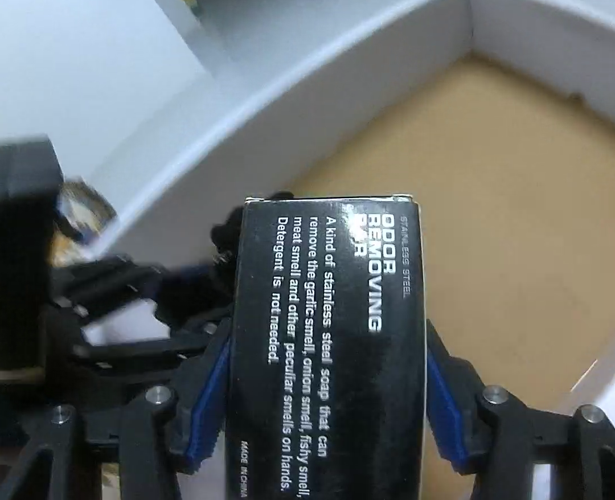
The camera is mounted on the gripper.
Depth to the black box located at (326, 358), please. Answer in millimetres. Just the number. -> 107
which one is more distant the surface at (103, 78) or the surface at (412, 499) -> surface at (103, 78)
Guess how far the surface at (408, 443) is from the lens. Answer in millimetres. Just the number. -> 95
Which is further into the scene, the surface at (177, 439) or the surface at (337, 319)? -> surface at (337, 319)
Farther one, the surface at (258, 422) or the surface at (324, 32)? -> surface at (324, 32)
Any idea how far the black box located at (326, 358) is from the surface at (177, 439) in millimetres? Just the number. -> 53
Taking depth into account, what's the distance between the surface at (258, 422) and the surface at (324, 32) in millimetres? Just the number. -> 2192
